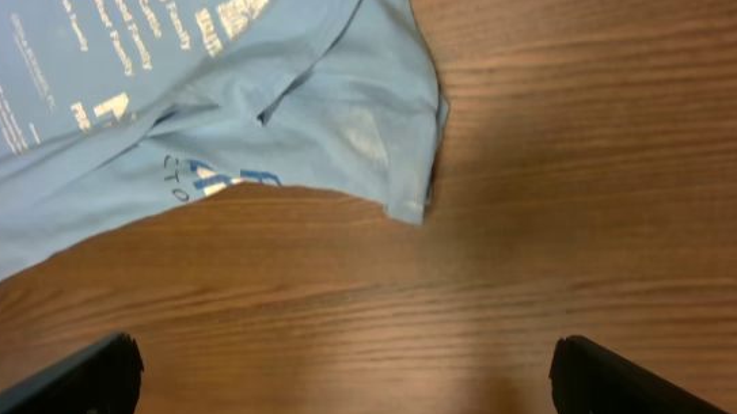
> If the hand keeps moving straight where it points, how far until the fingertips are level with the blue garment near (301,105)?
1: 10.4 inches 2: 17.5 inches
1
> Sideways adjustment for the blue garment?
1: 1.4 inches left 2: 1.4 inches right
1
